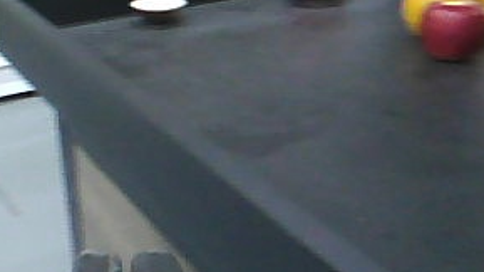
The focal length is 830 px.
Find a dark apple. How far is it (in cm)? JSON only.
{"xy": [453, 24], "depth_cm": 99.6}
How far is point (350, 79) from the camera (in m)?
0.987
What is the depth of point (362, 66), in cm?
102.7
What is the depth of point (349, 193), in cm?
72.6
